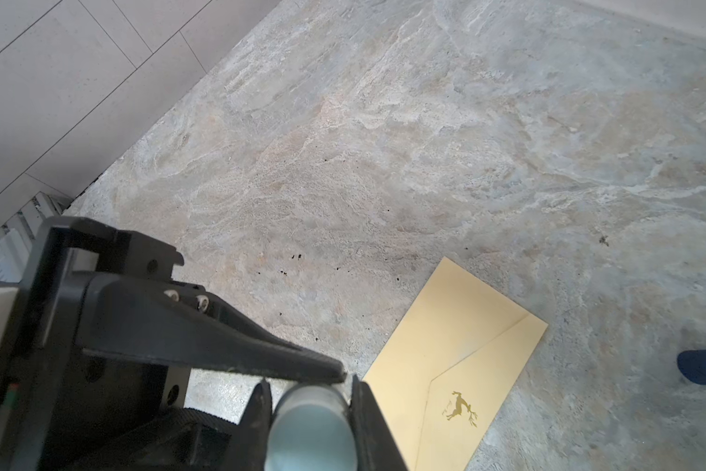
is the gripper right of the envelope?
[A] Yes
[B] No
Answer:
[B] No
Select right or left: which side of the small gold deer emblem is the gripper on in the image?
[A] left
[B] right
Answer:
[A] left
